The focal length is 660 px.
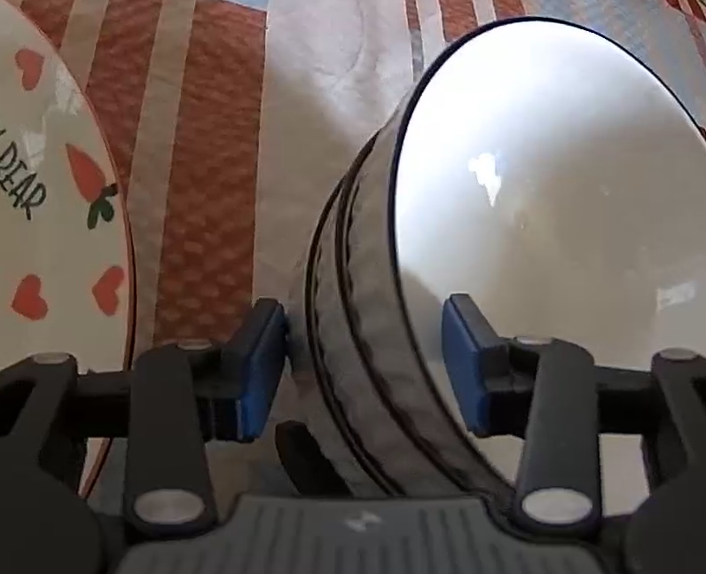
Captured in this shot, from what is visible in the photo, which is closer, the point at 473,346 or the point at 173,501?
the point at 173,501

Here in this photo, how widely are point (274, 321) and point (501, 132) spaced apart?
98mm

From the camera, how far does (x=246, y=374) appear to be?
0.109m

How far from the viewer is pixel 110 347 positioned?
0.472ft

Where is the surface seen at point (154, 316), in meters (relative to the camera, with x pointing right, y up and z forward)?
(-0.060, -0.010, 0.197)

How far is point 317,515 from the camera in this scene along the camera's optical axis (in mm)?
66

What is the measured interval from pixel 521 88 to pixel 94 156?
0.119m

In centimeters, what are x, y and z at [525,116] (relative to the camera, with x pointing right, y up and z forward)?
(5.1, 4.9, 18.8)

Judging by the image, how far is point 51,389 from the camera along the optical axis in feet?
0.282

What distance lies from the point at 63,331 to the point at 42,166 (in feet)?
0.148

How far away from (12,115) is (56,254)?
0.142 feet

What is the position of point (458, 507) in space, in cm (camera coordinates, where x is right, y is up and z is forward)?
(1.1, -2.3, 6.7)

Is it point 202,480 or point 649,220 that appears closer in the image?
point 202,480

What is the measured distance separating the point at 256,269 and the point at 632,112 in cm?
12.7

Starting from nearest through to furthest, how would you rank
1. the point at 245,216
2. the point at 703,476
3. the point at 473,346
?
the point at 703,476 → the point at 473,346 → the point at 245,216

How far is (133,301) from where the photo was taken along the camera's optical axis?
14.9 cm

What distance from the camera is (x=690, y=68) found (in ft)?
1.243

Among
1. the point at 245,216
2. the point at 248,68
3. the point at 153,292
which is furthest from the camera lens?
the point at 248,68

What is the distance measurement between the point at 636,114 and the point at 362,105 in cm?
11.4

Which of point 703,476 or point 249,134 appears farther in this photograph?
point 249,134

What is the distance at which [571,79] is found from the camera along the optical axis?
0.180 metres

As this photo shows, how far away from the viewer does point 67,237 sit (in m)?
0.155

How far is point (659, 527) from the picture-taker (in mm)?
59
